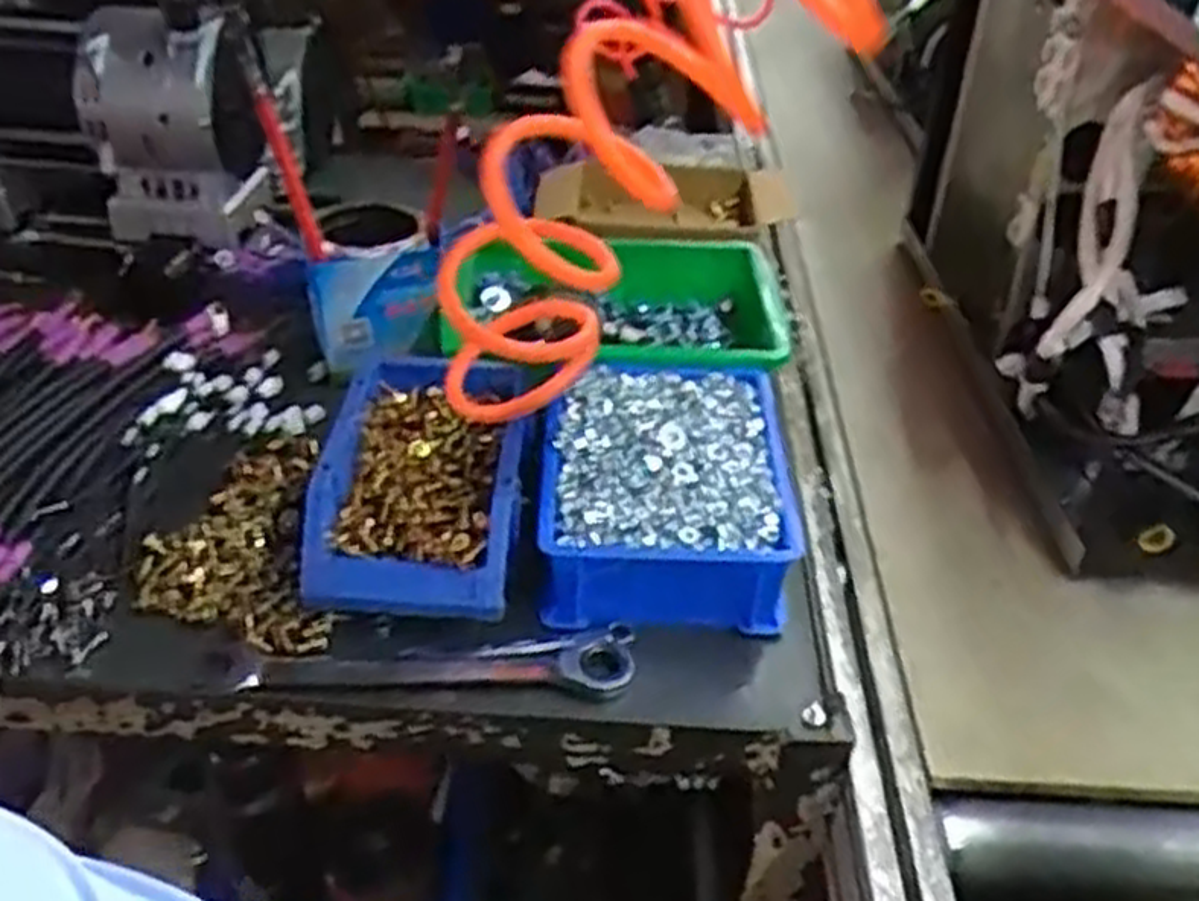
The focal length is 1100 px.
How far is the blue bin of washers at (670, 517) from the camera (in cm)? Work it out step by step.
Edges: (670, 368), (670, 625)
Real size across the line of sight: about 16.3 cm
Size in the image = 625 - 368 = 257 px
Depth = focal length * real size / size in the image = 1100 * 16.3 / 257 = 69.8 cm
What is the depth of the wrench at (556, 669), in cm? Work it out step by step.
Edges: (236, 690), (631, 658)
Real size across the line of sight: about 21.9 cm
Size in the image = sqrt((631 - 236)^2 + (690 - 658)^2) = 396 px
Depth = focal length * real size / size in the image = 1100 * 21.9 / 396 = 60.8 cm
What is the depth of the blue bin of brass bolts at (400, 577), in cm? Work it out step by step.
Edges: (414, 357), (414, 615)
Real size across the line of sight: about 16.0 cm
Size in the image = 615 - 357 = 258 px
Depth = focal length * real size / size in the image = 1100 * 16.0 / 258 = 68.2 cm
